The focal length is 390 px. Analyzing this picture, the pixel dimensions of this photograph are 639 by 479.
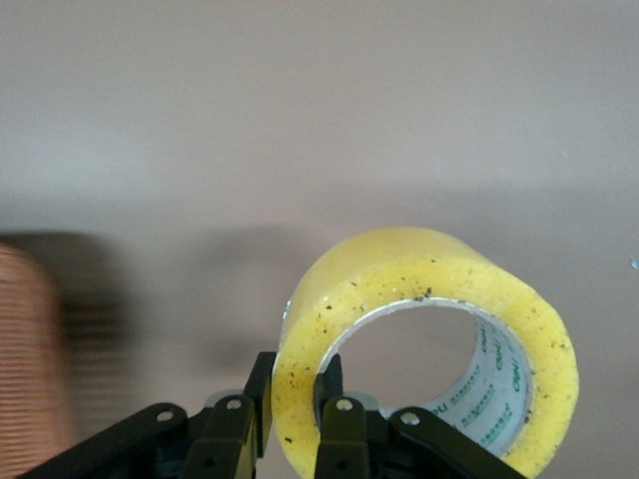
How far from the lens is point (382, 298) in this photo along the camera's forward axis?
126 mm

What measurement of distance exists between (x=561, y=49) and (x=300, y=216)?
247 mm

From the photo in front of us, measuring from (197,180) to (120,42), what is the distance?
0.356ft

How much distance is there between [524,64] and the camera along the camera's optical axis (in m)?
0.30

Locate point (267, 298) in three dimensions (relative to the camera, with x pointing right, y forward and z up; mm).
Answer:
(-44, 309, -44)

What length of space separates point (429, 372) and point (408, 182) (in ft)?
0.54

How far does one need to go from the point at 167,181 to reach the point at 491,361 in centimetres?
24.5

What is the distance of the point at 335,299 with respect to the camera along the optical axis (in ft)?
0.41

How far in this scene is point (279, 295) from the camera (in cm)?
31.0

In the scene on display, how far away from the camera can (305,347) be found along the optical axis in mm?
131

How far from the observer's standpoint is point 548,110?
1.021ft

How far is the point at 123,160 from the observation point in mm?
283

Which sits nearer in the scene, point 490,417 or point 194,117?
point 490,417

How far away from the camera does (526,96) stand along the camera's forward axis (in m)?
0.31

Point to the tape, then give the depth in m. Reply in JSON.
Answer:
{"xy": [424, 344], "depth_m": 0.329}

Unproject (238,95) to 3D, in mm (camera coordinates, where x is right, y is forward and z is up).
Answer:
(-63, 285, 110)

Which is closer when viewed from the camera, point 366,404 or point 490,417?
point 366,404

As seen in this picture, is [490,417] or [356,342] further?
[356,342]
